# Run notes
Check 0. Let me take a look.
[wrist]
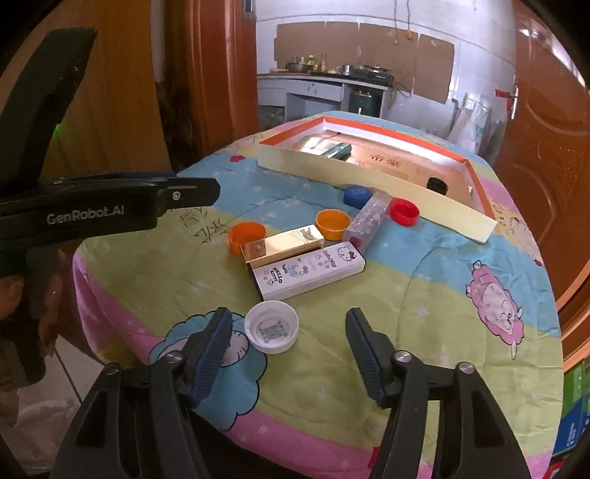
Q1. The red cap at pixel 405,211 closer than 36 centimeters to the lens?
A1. Yes

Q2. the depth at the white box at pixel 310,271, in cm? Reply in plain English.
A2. The white box at pixel 310,271 appears at a camera distance of 15.0 centimeters.

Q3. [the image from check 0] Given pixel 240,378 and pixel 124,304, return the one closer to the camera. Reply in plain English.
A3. Of pixel 240,378 and pixel 124,304, the one in front from the camera's view is pixel 240,378.

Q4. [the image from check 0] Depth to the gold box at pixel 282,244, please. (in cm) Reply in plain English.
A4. The depth of the gold box at pixel 282,244 is 16.0 centimeters.

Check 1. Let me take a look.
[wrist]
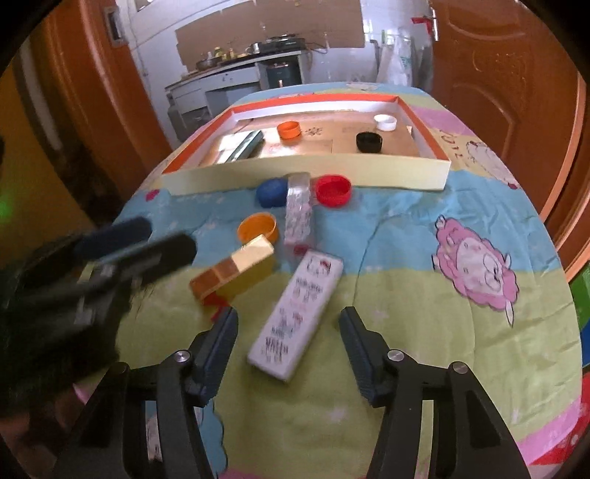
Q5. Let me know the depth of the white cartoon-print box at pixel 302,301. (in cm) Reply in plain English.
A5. The estimated depth of the white cartoon-print box at pixel 302,301 from the camera is 12.3 centimeters.

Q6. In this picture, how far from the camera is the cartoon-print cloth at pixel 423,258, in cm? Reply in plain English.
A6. The picture puts the cartoon-print cloth at pixel 423,258 at a depth of 13.7 centimeters.

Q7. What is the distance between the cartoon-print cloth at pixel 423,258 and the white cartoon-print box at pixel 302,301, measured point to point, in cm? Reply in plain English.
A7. Measured point to point, the cartoon-print cloth at pixel 423,258 and the white cartoon-print box at pixel 302,301 are 8.9 centimeters apart.

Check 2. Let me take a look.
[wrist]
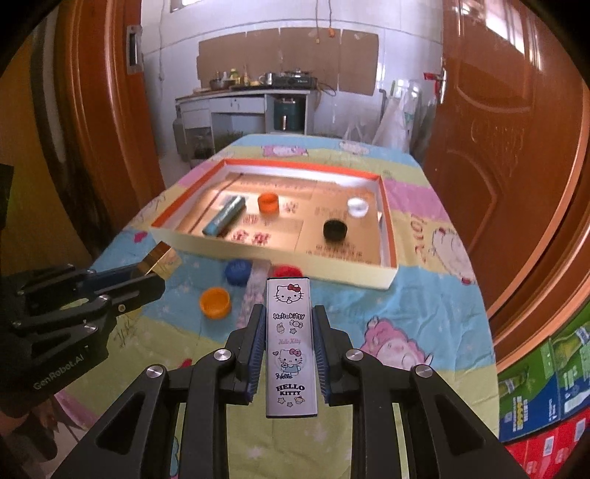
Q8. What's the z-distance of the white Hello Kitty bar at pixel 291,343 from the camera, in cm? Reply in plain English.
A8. In camera coordinates, the white Hello Kitty bar at pixel 291,343 has a depth of 10.7 centimeters.

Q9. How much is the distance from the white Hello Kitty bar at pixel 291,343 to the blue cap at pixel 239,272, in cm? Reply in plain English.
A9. Measured point to point, the white Hello Kitty bar at pixel 291,343 and the blue cap at pixel 239,272 are 13.5 centimeters apart.

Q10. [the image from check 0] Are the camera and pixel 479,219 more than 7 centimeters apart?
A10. Yes

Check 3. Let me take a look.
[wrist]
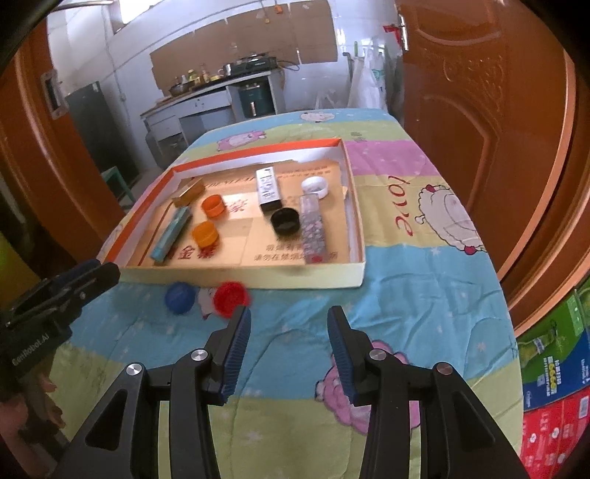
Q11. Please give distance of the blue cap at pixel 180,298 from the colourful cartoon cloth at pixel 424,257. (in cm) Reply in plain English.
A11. The actual distance between the blue cap at pixel 180,298 and the colourful cartoon cloth at pixel 424,257 is close to 22.6 centimeters.

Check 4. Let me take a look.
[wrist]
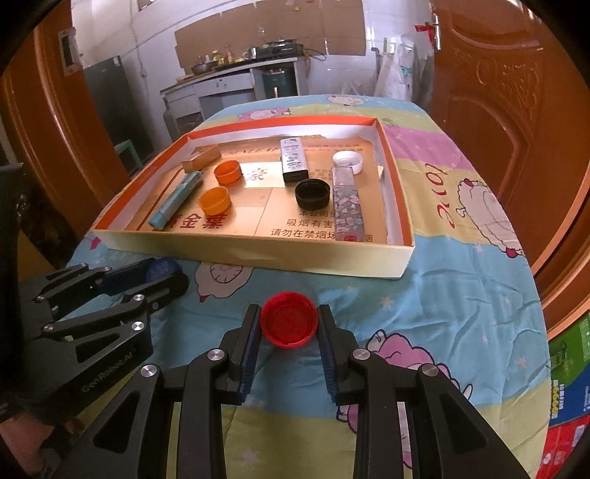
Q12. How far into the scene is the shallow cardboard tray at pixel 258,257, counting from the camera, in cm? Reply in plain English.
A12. From where the picture was taken, the shallow cardboard tray at pixel 258,257 is about 14.8 centimeters away.

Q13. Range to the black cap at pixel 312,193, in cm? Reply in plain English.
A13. The distance from the camera to the black cap at pixel 312,193 is 18.6 centimeters.

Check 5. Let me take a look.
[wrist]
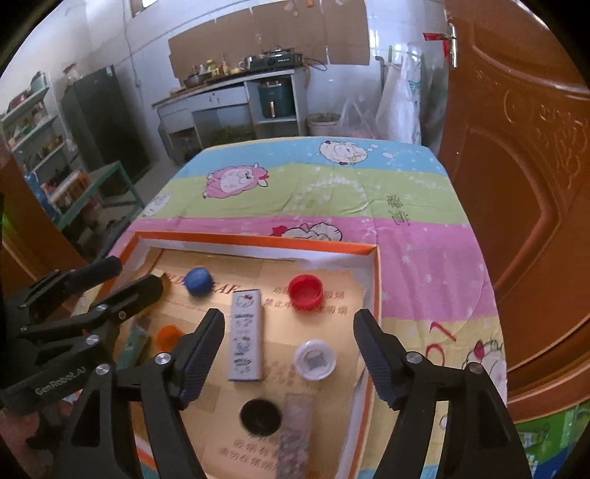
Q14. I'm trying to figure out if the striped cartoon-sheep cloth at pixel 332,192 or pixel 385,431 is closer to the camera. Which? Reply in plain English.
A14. For the striped cartoon-sheep cloth at pixel 332,192 versus pixel 385,431, closer to the camera is pixel 385,431.

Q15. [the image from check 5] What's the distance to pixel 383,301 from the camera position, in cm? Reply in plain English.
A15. Pixel 383,301 sits 19.0 centimeters from the camera.

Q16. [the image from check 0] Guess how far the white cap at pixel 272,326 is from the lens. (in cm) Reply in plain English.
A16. In camera coordinates, the white cap at pixel 272,326 has a depth of 12.7 centimeters.

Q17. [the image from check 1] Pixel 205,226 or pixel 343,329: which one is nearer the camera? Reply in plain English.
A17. Of pixel 205,226 and pixel 343,329, the camera is closer to pixel 343,329.

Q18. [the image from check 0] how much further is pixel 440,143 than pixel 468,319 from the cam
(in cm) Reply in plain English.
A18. The difference in camera distance, pixel 440,143 minus pixel 468,319, is 35.2 centimeters.

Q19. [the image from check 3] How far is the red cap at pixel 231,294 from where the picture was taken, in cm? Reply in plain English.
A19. The red cap at pixel 231,294 lies at roughly 18.3 centimeters from the camera.

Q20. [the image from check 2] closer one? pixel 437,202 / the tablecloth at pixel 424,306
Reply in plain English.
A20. Between the tablecloth at pixel 424,306 and pixel 437,202, the nearer to the camera turns out to be the tablecloth at pixel 424,306.

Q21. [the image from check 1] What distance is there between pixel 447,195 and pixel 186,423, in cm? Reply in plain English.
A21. Straight-line distance, pixel 447,195 to pixel 186,423: 23.2 centimeters.

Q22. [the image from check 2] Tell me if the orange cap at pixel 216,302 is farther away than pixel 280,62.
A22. No

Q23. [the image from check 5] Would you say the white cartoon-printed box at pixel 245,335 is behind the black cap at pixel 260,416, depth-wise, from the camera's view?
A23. Yes

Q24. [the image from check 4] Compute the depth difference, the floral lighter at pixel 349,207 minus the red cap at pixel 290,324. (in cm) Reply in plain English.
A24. From the camera, the floral lighter at pixel 349,207 is more distant than the red cap at pixel 290,324 by 4.1 centimeters.

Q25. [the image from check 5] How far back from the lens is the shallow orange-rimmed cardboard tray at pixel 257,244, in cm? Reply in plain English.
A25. From the lens, the shallow orange-rimmed cardboard tray at pixel 257,244 is about 22.1 centimeters away.

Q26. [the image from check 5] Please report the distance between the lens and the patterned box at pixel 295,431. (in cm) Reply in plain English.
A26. In camera coordinates, the patterned box at pixel 295,431 has a depth of 11.3 centimeters.

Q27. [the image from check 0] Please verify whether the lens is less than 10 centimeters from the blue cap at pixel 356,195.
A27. No

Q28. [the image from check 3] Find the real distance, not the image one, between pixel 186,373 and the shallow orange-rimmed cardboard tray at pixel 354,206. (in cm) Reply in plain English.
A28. Taking depth into account, pixel 186,373 and the shallow orange-rimmed cardboard tray at pixel 354,206 are 18.8 centimeters apart.

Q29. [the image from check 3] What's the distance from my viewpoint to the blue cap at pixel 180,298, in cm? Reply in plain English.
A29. Seen from the camera, the blue cap at pixel 180,298 lies at a depth of 18.7 centimeters.

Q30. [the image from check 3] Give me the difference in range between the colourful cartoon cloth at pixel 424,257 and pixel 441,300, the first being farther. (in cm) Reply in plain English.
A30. Behind pixel 441,300, at a greater camera distance, sits the colourful cartoon cloth at pixel 424,257, by 3.0 centimeters.

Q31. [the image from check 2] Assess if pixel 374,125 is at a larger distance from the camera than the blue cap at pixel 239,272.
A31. Yes

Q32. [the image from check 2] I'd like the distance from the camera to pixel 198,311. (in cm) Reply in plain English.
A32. The picture puts pixel 198,311 at a depth of 20.8 centimeters.

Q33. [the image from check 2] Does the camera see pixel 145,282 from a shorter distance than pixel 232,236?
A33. Yes

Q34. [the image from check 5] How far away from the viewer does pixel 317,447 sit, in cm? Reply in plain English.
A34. The distance from the camera to pixel 317,447 is 11.6 centimeters.

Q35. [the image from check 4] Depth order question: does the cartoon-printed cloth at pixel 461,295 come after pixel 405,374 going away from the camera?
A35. Yes

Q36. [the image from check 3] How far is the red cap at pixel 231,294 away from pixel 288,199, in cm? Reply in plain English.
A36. The 3D distance between the red cap at pixel 231,294 and pixel 288,199 comes to 13.2 centimeters.

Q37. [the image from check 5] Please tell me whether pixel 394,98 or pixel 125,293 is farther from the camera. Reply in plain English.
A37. Of pixel 394,98 and pixel 125,293, the one with the larger depth is pixel 394,98.

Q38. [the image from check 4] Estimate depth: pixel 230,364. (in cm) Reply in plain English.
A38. Pixel 230,364 appears at a camera distance of 7.5 centimeters.

